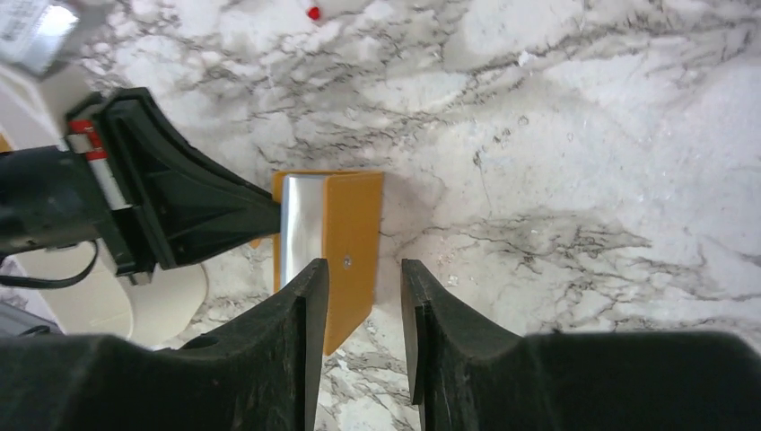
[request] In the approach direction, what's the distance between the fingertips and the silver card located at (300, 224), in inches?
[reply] 3.0
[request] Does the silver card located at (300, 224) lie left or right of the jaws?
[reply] left
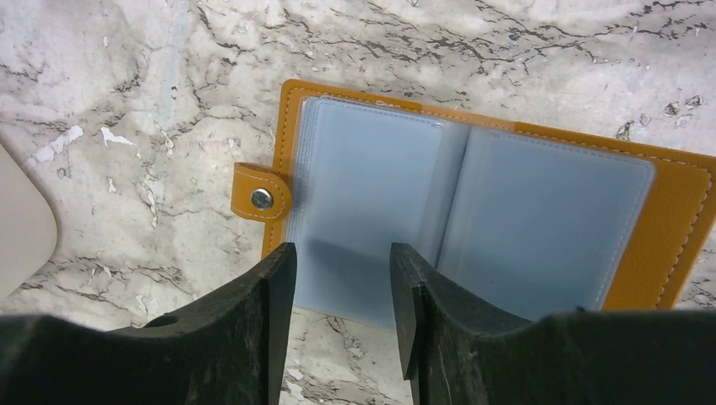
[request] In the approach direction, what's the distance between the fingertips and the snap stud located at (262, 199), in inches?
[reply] 0.6
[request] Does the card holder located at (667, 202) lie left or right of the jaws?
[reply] right
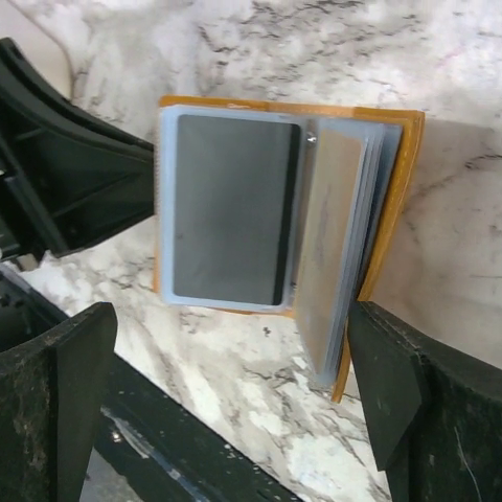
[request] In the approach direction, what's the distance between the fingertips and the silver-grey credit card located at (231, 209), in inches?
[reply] 1.9
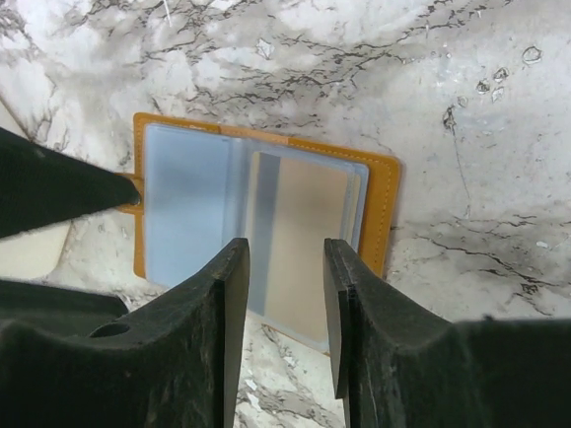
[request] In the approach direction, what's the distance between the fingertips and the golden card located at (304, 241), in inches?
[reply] 1.2
